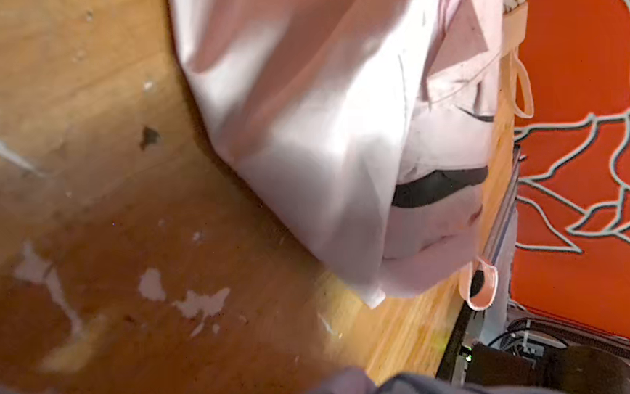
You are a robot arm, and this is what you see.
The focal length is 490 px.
1. distance camera pixel column 103, row 381
Reply in plain English.
Estimated at 108 mm.
2. How far back from the lens is pixel column 374, row 112? Reply in plain English.
121 mm or so.
3. Depth comparison between pixel column 215, row 74 and pixel column 14, row 297: which is farther? Reply in plain English.
Pixel column 215, row 74 is deeper.
4. Which is more close to camera, pixel column 376, row 281 or pixel column 76, row 343? Reply in plain English.
pixel column 76, row 343
5. How far back from the lens is pixel column 598, row 317? Reply in plain English.
I'd say 703 mm.
6. Now find how far pixel column 103, row 381 is from pixel column 76, row 343. Reply in plain English.
Looks like 12 mm.
